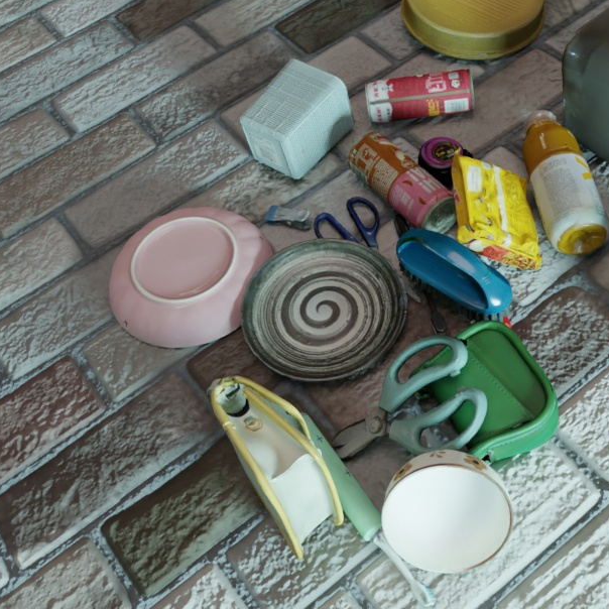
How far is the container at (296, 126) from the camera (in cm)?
113.7
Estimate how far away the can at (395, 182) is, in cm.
107.4
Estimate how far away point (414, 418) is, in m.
0.88
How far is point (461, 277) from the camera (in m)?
0.94
